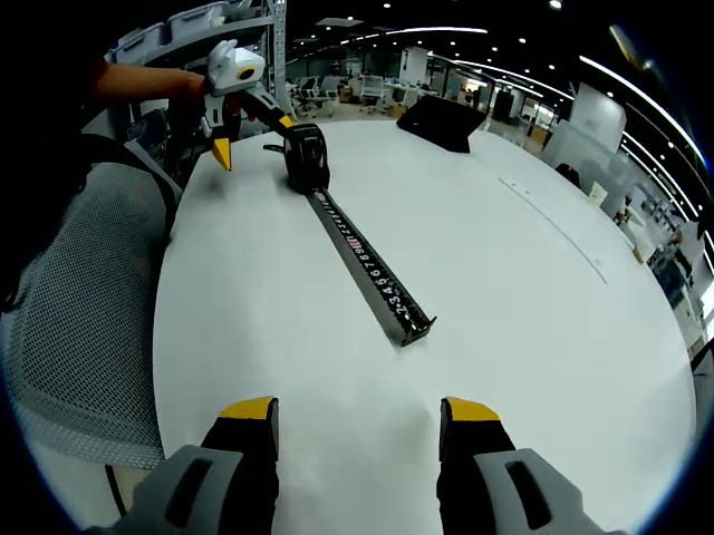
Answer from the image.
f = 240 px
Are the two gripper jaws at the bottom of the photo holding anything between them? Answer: No, nothing
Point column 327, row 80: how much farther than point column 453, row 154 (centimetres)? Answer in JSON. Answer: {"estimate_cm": 245.6}
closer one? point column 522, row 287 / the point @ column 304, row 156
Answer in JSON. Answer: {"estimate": "point column 522, row 287"}
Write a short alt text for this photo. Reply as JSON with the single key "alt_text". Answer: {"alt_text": "A fisheye view of an extended tape measure on a table in an office, with gripper jaws at the bottom and a second gripper at the upper left."}
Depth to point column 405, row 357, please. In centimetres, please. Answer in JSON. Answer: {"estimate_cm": 16.0}
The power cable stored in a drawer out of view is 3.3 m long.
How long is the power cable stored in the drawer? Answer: 3.3 m
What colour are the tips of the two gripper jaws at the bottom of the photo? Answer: Yellow
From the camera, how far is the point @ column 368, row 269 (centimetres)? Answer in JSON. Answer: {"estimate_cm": 19.4}
